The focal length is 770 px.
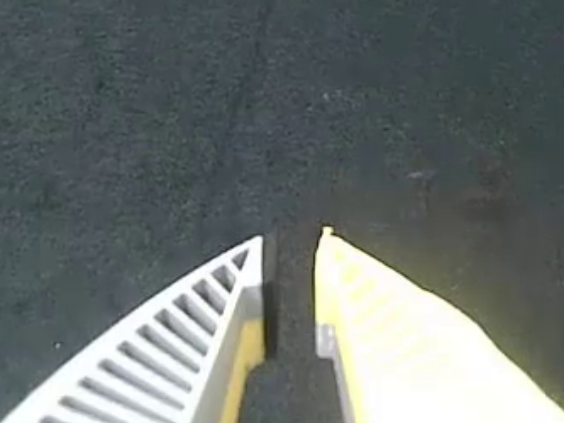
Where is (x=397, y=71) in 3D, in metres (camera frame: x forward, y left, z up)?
(0.276, -0.042, 0.051)

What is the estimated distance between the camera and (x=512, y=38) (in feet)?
0.930

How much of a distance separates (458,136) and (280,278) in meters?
0.080

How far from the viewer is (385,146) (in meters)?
0.258

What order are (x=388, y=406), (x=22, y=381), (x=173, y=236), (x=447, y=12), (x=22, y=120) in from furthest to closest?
1. (x=447, y=12)
2. (x=22, y=120)
3. (x=173, y=236)
4. (x=22, y=381)
5. (x=388, y=406)

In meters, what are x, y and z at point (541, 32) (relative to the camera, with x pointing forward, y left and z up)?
(0.284, -0.098, 0.067)

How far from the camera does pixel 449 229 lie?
240 mm

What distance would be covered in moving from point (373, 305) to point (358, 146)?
14.7cm

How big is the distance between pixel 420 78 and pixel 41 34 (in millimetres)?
144

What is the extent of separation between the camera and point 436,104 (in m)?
0.267

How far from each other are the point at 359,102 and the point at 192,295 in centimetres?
16.9

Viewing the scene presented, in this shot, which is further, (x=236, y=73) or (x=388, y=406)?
(x=236, y=73)

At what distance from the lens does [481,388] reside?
0.095m

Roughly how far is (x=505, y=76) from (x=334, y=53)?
0.206ft

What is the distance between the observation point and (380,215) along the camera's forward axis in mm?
244

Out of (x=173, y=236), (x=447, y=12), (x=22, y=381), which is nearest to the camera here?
(x=22, y=381)

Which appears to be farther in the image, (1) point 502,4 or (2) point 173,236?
(1) point 502,4

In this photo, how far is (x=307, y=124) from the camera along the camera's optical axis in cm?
26.4

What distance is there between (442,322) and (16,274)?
0.163 metres

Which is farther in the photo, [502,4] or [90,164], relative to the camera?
[502,4]

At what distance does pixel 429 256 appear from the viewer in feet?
0.773

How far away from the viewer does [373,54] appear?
28.1cm

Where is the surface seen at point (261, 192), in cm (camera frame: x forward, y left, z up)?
(25.0, 0.7, 0.6)
